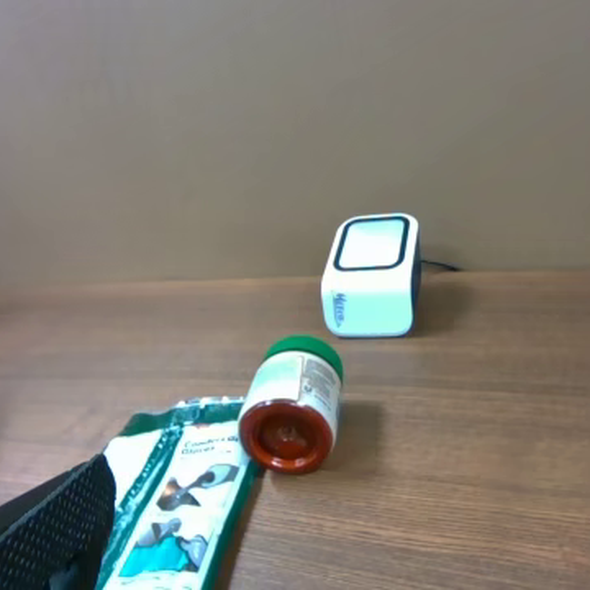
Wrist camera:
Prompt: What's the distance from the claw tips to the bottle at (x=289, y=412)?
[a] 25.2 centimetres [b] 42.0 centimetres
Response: a

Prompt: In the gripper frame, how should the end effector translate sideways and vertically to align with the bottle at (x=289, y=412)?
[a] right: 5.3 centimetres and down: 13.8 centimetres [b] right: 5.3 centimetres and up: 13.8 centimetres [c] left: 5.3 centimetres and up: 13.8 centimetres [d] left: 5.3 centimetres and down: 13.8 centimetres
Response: d

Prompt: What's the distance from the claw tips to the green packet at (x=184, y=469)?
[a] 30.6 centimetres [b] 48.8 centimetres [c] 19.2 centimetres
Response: a

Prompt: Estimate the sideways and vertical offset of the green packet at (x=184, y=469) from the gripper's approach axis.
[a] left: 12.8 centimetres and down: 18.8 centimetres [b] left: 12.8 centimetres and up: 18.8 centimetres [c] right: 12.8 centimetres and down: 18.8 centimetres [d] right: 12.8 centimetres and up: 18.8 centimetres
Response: a

